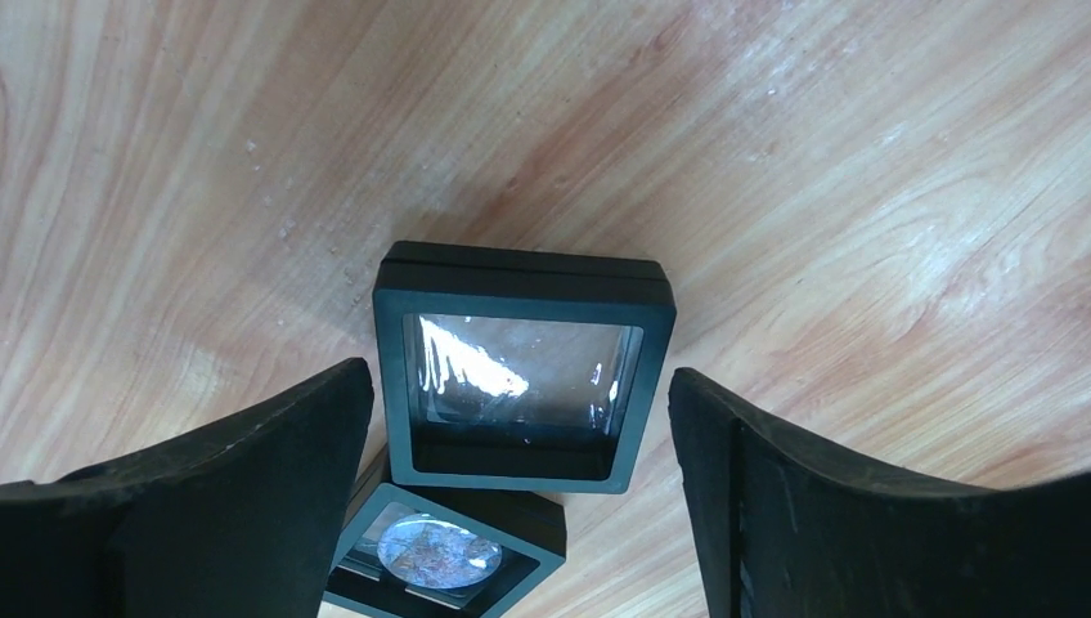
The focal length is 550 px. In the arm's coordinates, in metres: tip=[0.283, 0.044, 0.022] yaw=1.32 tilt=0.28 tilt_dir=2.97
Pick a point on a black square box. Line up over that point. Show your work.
Black square box: pixel (521, 374)
Going straight down, the gripper lands at: (517, 372)
Gap right in the picture ≈ 0.001 m
Gap up in the picture ≈ 0.000 m
Picture right, in the arm's axes = (cos(yaw), sin(yaw)) = (cos(1.32), sin(1.32)) = (0.248, 0.969)
Picture up, in the arm's axes = (-sin(yaw), cos(yaw)) = (-0.969, 0.248)
Move = gap right × picture right + gap up × picture up = 0.001 × (0.248, 0.969) + 0.000 × (-0.969, 0.248) = (0.000, 0.001) m
Target = tip + move = (0.283, 0.044) + (0.000, 0.001) = (0.283, 0.045) m
Length of the move = √(0.000² + 0.001²) = 0.001 m
Already lined up (within 0.02 m)? 0.001 < 0.02, so yes
